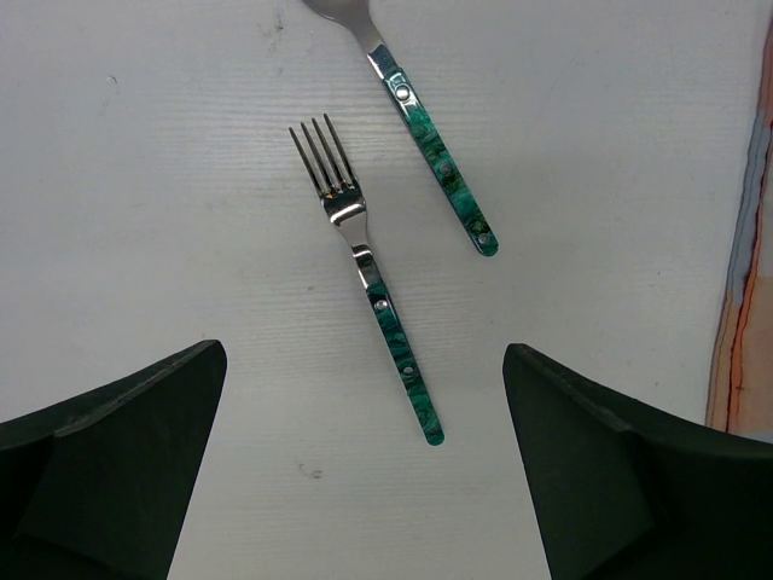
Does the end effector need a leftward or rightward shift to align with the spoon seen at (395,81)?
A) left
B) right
B)
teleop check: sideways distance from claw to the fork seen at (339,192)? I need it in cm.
left by 1.9 centimetres
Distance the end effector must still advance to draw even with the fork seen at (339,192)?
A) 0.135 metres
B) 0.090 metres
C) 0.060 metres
A)
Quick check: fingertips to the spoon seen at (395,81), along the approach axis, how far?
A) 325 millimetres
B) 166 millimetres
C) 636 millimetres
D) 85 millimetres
B)
